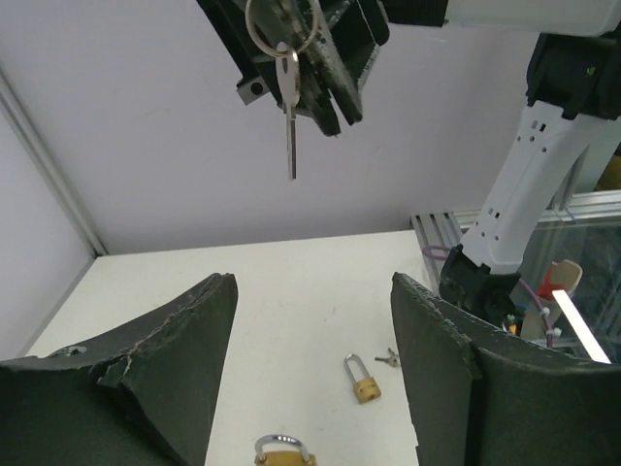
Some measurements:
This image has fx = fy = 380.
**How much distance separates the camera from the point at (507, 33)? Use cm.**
60 cm

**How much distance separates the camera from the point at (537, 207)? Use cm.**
42 cm

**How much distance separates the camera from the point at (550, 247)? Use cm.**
76 cm

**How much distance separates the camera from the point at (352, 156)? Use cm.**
74 cm

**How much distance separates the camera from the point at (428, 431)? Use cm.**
10 cm

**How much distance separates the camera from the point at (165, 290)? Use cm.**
73 cm

